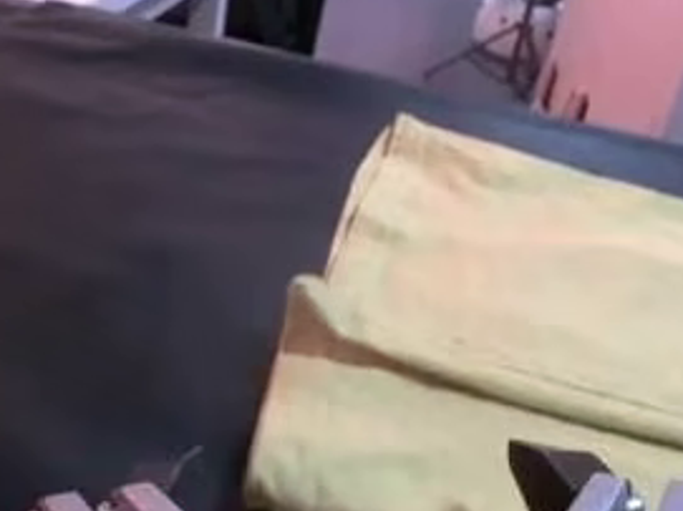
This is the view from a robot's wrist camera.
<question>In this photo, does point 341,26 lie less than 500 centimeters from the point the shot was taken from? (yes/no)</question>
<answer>Yes</answer>
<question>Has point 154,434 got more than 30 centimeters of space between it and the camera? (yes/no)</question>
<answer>No</answer>
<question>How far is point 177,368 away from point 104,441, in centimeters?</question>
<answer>4.2 centimeters</answer>
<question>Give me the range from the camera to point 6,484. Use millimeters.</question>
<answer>222 millimeters</answer>
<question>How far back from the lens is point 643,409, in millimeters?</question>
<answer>308 millimeters</answer>
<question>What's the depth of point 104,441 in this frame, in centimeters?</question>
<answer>24.4 centimeters</answer>
